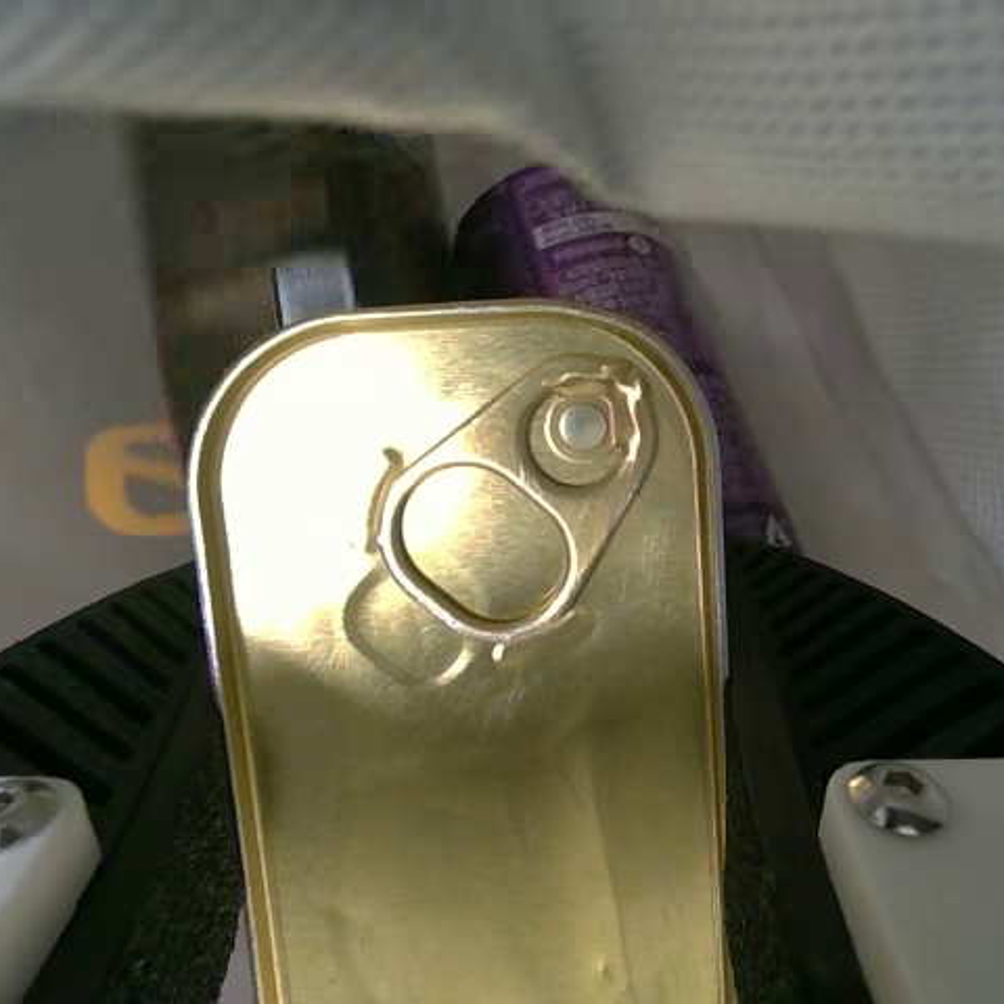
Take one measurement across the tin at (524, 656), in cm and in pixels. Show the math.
Actual span ≈ 5.3 cm
Edges: (217, 668), (722, 649)
Span in pixels = √((722 - 217)² + (668 - 649)²) = 505 px
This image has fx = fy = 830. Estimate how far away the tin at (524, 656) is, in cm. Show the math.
Distance = focal length × actual span / span in pixels = 830 × 5.3 / 505 = 8.7 cm
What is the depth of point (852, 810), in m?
0.062
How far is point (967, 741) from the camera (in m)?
0.075
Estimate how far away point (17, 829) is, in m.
0.061
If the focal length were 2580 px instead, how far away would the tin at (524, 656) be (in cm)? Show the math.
Distance = focal length × actual span / span in pixels = 2580 × 5.3 / 505 = 27.1 cm
